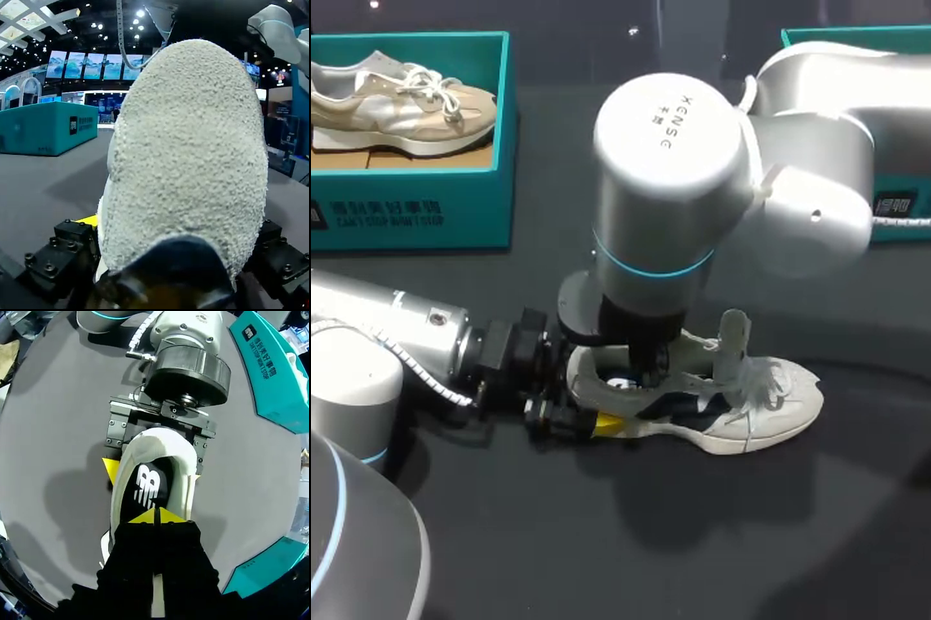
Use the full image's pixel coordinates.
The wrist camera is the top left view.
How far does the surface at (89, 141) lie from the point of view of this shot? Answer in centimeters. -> 55.9 centimeters
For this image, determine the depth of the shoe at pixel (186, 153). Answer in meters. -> 0.047 meters
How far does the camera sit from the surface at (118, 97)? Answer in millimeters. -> 5307 millimeters
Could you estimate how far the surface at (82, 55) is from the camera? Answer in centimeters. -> 460.1 centimeters
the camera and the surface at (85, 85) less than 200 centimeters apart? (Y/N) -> N
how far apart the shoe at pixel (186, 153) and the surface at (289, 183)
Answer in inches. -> 14.5 inches
